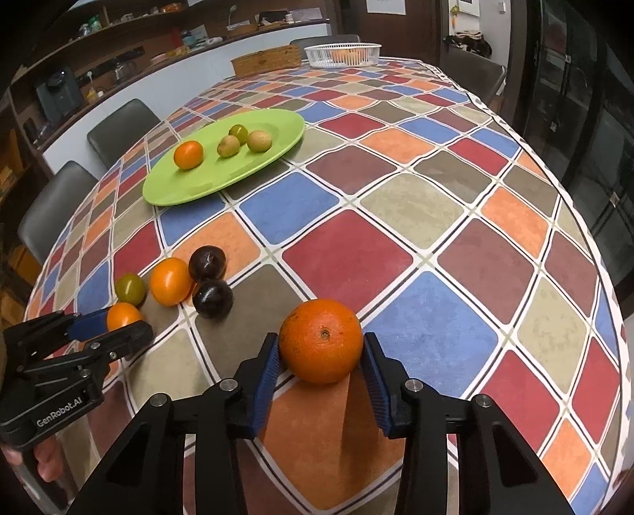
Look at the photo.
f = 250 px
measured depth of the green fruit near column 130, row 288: 0.150 metres
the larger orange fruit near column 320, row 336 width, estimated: 0.039 metres
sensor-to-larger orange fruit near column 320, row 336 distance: 0.104 metres
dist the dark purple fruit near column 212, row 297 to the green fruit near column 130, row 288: 0.088 metres
